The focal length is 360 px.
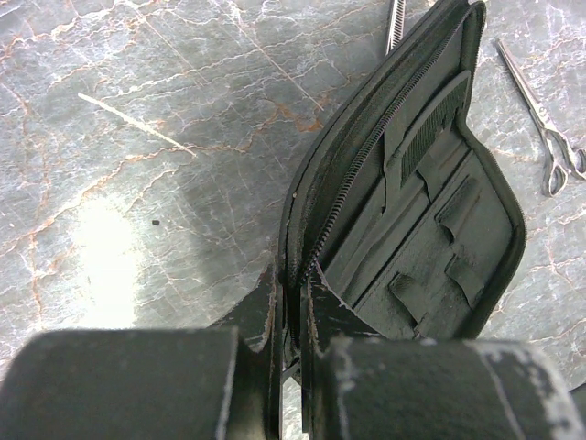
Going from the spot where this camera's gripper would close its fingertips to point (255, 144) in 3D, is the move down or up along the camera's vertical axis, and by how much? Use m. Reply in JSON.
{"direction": "up", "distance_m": 0.068}

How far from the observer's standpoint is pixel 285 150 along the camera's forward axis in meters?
0.235

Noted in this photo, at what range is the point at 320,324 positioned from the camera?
83 mm

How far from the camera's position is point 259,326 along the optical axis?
82 mm

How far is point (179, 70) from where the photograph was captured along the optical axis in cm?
20.9

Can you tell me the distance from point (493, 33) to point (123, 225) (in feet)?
0.998

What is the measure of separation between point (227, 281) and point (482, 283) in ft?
0.711

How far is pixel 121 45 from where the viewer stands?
19.8 cm

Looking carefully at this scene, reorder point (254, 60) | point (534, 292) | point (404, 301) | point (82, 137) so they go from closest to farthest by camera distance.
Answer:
point (82, 137)
point (254, 60)
point (404, 301)
point (534, 292)

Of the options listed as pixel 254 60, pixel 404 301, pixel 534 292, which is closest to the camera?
pixel 254 60

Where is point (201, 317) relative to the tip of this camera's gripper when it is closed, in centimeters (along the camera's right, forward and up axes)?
(-6.0, 8.1, -4.3)

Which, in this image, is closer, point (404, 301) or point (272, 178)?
point (272, 178)

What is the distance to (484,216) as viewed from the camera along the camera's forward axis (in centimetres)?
29.8

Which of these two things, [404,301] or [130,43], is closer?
[130,43]

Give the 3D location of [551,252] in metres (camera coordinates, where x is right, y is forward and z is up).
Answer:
(0.234, 0.327, -0.029)

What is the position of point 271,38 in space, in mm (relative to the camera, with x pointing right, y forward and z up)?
(-17, 224, 115)

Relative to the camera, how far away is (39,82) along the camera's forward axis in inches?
7.40

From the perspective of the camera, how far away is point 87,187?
20.1 cm

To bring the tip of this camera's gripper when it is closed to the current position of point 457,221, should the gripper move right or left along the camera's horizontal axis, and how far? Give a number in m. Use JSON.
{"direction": "right", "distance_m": 0.129}

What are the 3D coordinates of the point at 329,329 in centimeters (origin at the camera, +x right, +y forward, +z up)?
(0.7, 8.0, -2.4)

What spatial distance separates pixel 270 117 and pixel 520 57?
21.9cm

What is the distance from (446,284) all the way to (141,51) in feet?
0.891

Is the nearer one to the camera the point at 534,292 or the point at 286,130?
the point at 286,130

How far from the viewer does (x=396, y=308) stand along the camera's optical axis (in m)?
0.270

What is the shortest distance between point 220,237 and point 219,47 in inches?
4.57

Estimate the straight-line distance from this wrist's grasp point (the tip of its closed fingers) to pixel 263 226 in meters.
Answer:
0.091

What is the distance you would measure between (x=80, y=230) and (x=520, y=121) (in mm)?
336
